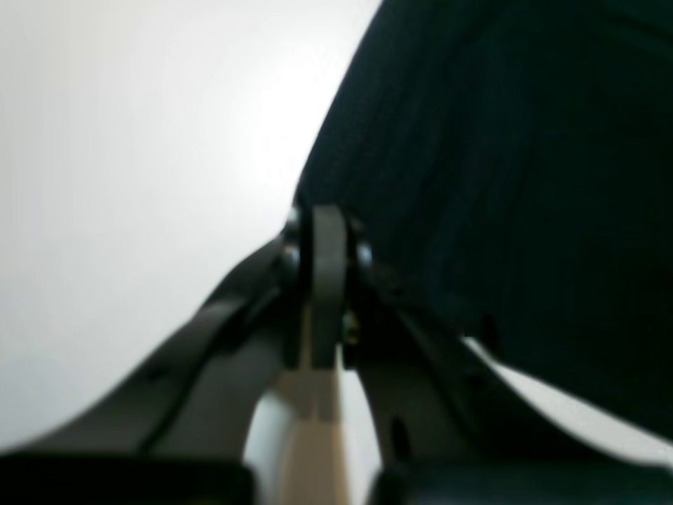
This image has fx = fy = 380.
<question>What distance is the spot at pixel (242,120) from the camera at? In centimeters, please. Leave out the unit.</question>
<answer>12.8</answer>
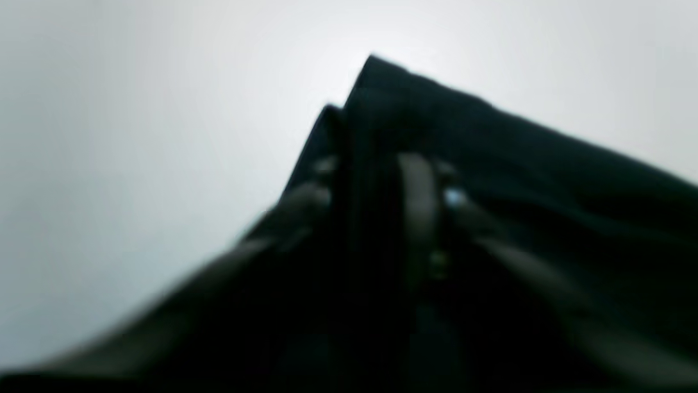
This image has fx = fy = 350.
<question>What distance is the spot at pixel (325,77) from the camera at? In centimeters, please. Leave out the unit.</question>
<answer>15.2</answer>
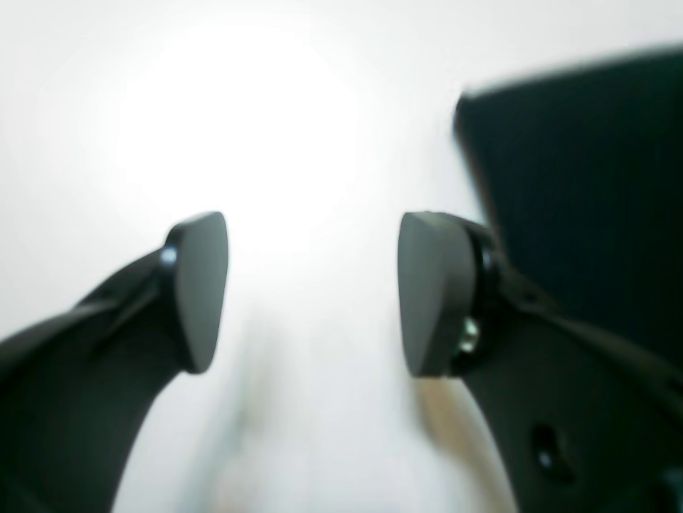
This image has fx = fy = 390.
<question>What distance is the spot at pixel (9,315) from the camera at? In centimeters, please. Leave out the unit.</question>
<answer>14.2</answer>
